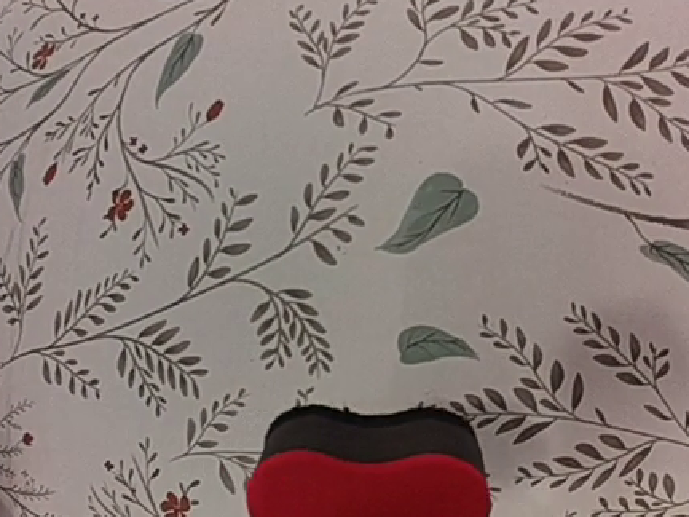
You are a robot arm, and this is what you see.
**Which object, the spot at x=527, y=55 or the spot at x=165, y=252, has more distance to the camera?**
the spot at x=165, y=252

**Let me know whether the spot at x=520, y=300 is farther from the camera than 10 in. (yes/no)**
no

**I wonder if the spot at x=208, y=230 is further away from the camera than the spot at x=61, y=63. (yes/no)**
no

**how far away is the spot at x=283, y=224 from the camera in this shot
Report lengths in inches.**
6.8 in

